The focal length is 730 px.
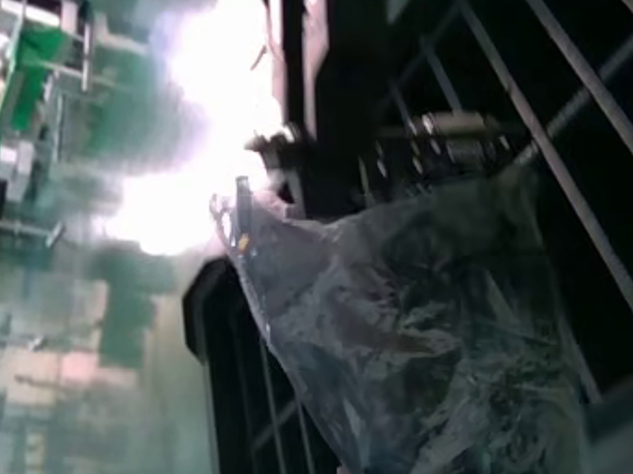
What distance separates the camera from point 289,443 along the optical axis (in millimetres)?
551

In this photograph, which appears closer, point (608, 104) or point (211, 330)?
point (608, 104)

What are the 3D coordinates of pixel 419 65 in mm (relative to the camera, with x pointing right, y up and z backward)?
(72, 120, -510)

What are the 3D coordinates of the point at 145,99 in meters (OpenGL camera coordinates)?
(-1.090, 0.879, -4.607)

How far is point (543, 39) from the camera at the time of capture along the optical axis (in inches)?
16.89

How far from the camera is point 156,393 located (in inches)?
137.63

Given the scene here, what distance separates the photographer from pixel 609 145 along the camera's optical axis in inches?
14.43

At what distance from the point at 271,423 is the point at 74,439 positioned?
4334 mm

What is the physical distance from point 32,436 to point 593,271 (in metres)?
5.835

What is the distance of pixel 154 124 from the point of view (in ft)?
14.182

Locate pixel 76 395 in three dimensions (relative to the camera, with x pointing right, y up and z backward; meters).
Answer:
(-1.547, -1.021, -4.688)

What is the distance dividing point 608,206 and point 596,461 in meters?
0.121

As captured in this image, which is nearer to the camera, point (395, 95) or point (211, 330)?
point (395, 95)

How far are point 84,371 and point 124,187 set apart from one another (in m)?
1.199

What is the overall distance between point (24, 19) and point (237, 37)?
17.782 feet

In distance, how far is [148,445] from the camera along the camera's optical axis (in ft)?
11.205

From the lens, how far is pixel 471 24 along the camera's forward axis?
46.5 cm

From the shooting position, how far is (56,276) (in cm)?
592.1

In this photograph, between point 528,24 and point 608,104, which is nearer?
point 608,104

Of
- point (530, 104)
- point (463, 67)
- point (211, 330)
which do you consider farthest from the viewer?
point (211, 330)

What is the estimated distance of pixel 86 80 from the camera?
6.113 metres

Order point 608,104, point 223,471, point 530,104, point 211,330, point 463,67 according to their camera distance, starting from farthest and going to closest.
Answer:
1. point 211,330
2. point 223,471
3. point 463,67
4. point 530,104
5. point 608,104

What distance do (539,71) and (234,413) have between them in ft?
1.202
